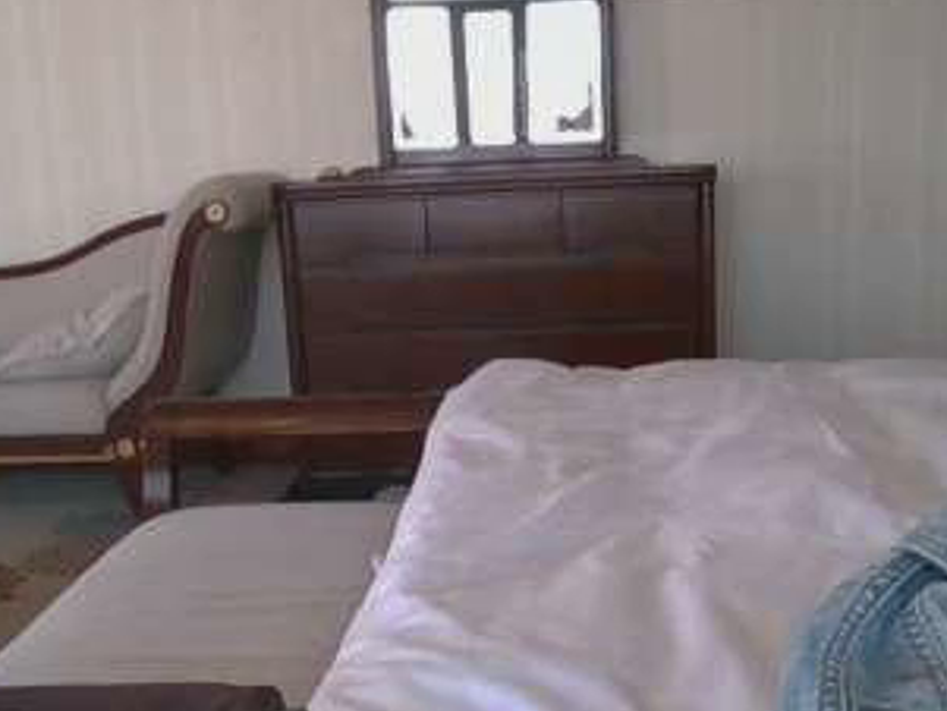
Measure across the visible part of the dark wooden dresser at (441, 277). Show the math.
Physical size ≈ 115.8 cm
Opposite edges: (285, 286), (712, 263)
Size in the image = √((712 − 285)² + (286 − 263)²) = 428 px
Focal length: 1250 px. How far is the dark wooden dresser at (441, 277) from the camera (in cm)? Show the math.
Depth = focal length × physical size / size in the image = 1250 × 115.8 / 428 = 338.2 cm
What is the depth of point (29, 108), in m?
3.800
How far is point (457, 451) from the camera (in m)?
1.356
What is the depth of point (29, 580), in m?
2.937
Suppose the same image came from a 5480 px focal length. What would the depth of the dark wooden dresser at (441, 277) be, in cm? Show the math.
Depth = focal length × physical size / size in the image = 5480 × 115.8 / 428 = 1482.7 cm
